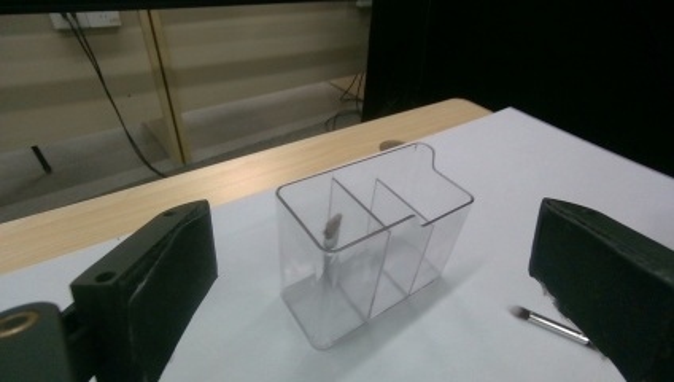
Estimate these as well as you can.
> How far is pixel (213,171) from me, looking through this camera (mm)? Number only.
419
> How far is pixel (69,88) from me, looking through this camera (mm)? Number only.
1085
> How far is pixel (541,69) from me, looking through this camera (mm)? Number only.
1036
> How far is pixel (110,180) from me, looking through this camera (mm)? Number only.
1422
